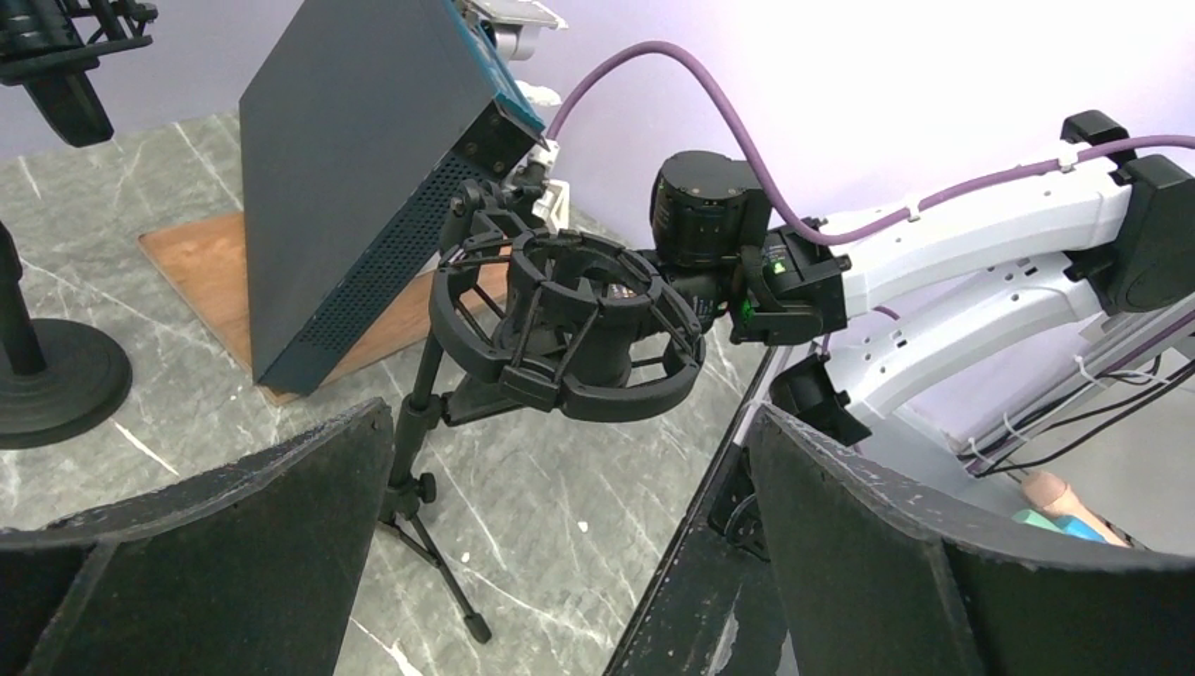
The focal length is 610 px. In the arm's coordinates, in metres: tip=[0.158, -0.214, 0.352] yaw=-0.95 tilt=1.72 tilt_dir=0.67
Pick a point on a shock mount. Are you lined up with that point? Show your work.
Shock mount: pixel (571, 333)
Going straight down, the gripper lands: below the image
Offset right in the image ≈ 0.002 m
Offset up in the image ≈ 0.040 m
Image right, in the arm's axes = (cos(yaw), sin(yaw)) = (cos(-0.95), sin(-0.95)) = (0.582, -0.813)
Image up, in the arm's axes = (-sin(yaw), cos(yaw)) = (0.813, 0.582)
Move = offset right × image right + offset up × image up = 0.002 × (0.582, -0.813) + 0.040 × (0.813, 0.582) = (0.034, 0.022) m
Target = tip + move = (0.158, -0.214) + (0.034, 0.022) = (0.192, -0.192) m
Length of the move = √(0.034² + 0.022²) = 0.040 m
Lined up (within 0.02 m)? 0.040 ≥ 0.02, so no
